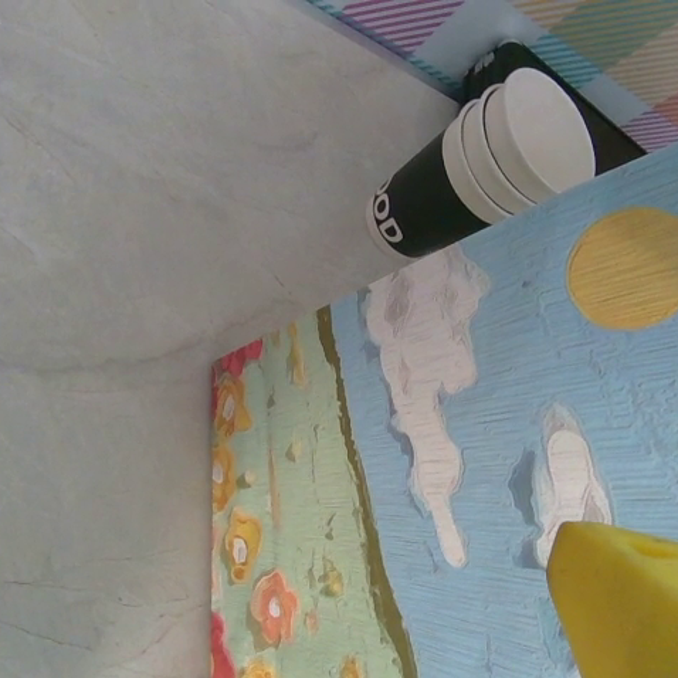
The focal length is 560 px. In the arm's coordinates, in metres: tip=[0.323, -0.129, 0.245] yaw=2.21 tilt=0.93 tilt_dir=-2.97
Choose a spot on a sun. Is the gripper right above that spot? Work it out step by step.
Sun: pixel (637, 263)
Spot straight below the gripper: (34, 543)
Offset right in the image ≈ 0.095 m
Offset up in the image ≈ 0.068 m
Image right, in the arm's axes = (cos(yaw), sin(yaw)) = (cos(2.21), sin(2.21)) = (-0.597, 0.803)
Image up, in the arm's axes = (-sin(yaw), cos(yaw)) = (-0.803, -0.597)
Move = offset right * image right + offset up * image up = 0.095 * (-0.597, 0.803) + 0.068 * (-0.803, -0.597) = (-0.111, 0.036) m
New position = tip + move = (0.323, -0.129) + (-0.111, 0.036) = (0.212, -0.093) m
Length of the move = sqrt((-0.111)^2 + 0.036^2) = 0.117 m
Lined up (within 0.02 m)? 0.117 >= 0.02, so no
